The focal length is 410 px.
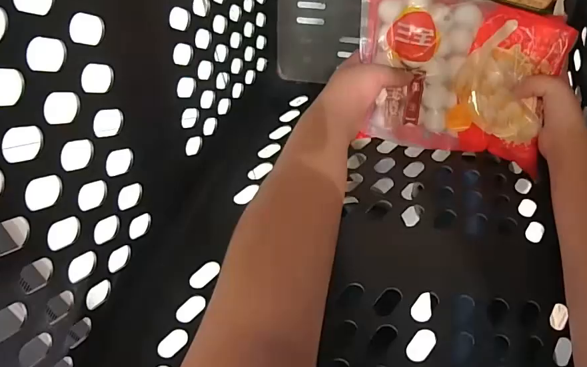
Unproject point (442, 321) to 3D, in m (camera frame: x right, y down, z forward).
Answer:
(0.108, 0.103, 0.279)

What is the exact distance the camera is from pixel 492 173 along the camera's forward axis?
392 millimetres

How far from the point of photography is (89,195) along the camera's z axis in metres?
0.23

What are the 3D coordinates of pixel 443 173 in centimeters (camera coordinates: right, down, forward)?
(14.9, -1.1, 39.5)

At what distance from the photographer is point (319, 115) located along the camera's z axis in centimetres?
31.8

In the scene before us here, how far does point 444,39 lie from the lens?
373 millimetres

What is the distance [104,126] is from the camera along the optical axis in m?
0.23

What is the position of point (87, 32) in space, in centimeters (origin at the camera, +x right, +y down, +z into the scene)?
(-11.6, -8.1, 19.5)

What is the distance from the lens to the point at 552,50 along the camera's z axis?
32.1cm

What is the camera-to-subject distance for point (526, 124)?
0.36 metres

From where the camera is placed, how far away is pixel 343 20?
1.491ft

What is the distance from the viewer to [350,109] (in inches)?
13.04
